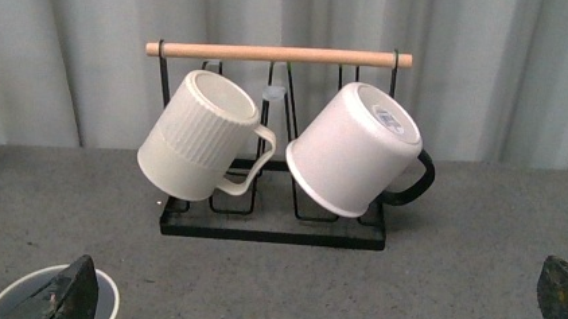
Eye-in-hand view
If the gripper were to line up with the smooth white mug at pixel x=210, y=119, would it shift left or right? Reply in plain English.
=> Relative to the end effector, the smooth white mug at pixel x=210, y=119 falls on the left.
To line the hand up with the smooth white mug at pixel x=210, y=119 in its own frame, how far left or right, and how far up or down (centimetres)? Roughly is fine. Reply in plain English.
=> To line the gripper up with the smooth white mug at pixel x=210, y=119 in its own frame, it should move 5 cm left and 13 cm down.
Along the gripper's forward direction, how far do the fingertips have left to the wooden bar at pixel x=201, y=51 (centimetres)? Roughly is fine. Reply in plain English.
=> The wooden bar at pixel x=201, y=51 lies ahead of the gripper tips, along the gripper axis, by 42 cm.
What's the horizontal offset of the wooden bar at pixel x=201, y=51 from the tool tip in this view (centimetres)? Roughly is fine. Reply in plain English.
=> To line the gripper up with the wooden bar at pixel x=201, y=51, it needs to move 7 cm left.
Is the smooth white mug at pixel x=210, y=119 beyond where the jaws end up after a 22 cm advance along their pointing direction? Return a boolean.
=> true
